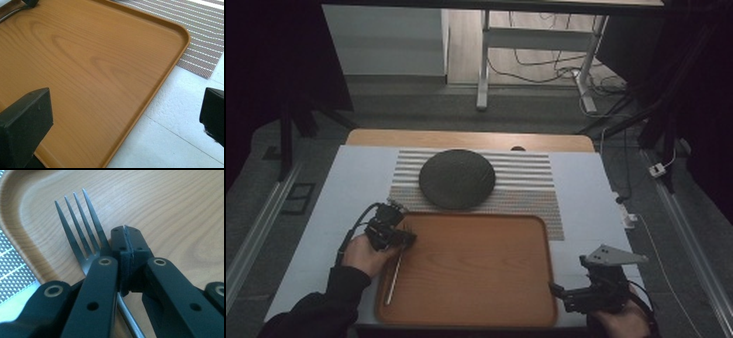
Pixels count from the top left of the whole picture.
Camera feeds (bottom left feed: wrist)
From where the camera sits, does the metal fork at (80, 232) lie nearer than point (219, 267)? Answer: yep
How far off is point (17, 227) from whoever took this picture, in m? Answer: 0.091 m
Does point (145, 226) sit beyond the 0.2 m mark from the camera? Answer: nope
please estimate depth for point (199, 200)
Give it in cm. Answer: 12.8 cm
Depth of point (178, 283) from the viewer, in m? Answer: 0.065 m
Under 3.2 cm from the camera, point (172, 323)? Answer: nope
